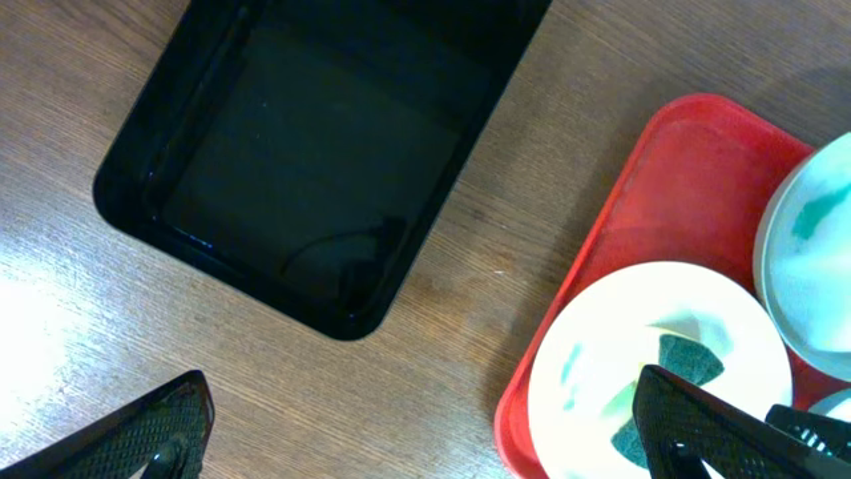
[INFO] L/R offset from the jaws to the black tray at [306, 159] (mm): 81 to the left
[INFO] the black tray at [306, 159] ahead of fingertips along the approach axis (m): 0.218
